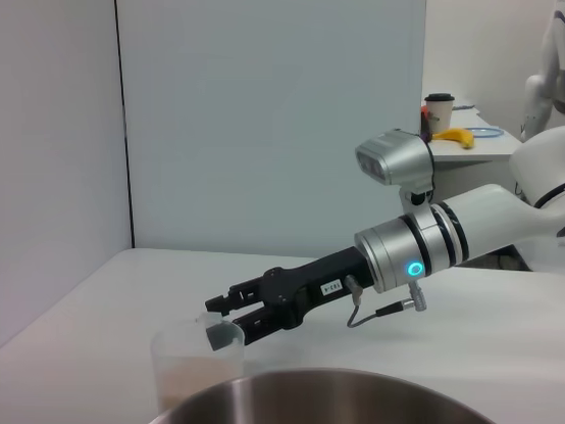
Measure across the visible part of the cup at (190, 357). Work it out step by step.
Physical size ≈ 7.4 cm
Opposite edges: (154, 374), (243, 333)
Apparent size = √((243 - 154)² + (374 - 333)²) = 98 px
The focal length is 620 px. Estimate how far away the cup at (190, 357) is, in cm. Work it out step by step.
Distance from the camera = focal length × physical size / apparent size = 620 × 7.4 / 98 = 46.8 cm
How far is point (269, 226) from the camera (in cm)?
87.4
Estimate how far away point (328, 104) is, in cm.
81.6
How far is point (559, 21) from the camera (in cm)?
220.2
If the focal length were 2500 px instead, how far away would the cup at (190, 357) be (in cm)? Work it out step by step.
Distance from the camera = focal length × physical size / apparent size = 2500 × 7.4 / 98 = 188.8 cm
